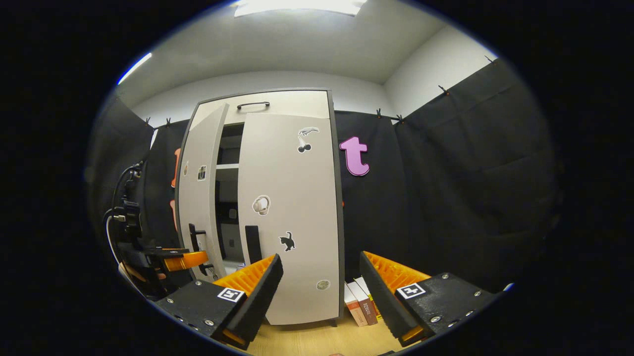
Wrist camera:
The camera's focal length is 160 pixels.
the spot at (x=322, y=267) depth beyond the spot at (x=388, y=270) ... 27 cm
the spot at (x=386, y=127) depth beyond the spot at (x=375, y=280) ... 85 cm
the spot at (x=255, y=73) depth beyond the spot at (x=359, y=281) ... 91 cm
